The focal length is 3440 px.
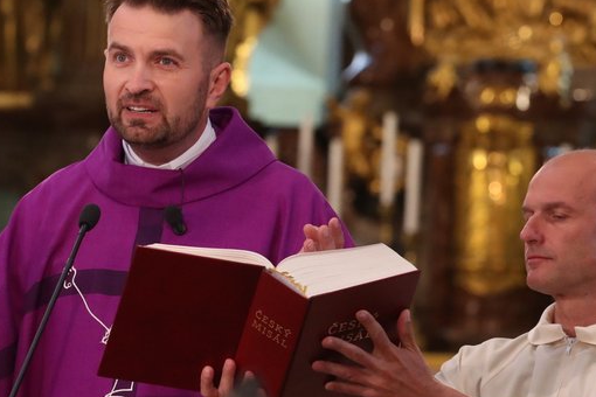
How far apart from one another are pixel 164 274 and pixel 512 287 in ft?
36.5

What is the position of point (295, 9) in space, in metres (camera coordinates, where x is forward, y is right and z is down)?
(20.88, -0.02, -1.14)

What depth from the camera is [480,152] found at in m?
17.3

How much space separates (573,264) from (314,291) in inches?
50.6

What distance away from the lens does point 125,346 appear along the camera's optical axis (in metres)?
6.67

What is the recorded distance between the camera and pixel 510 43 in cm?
1870

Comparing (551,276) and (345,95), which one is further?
(345,95)

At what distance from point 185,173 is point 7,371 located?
60 cm

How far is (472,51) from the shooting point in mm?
18825

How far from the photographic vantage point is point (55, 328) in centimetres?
769

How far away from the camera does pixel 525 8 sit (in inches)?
738

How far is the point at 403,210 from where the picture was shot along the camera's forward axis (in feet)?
60.9

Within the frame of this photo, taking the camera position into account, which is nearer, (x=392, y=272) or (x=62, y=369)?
(x=392, y=272)

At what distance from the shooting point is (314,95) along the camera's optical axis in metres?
20.6

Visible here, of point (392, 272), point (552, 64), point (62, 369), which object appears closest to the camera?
point (392, 272)

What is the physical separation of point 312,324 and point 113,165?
5.78ft

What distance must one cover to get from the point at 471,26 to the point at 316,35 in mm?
2089

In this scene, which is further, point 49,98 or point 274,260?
point 49,98

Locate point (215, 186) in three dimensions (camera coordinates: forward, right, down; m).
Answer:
(7.76, -0.19, -0.03)

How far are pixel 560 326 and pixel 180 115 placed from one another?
0.94m

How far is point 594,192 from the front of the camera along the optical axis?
23.9 feet

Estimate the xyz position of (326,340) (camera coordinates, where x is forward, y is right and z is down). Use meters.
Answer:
(6.28, 0.05, 0.26)

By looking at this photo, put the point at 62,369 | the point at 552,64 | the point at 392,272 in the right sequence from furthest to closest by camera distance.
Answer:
the point at 552,64
the point at 62,369
the point at 392,272
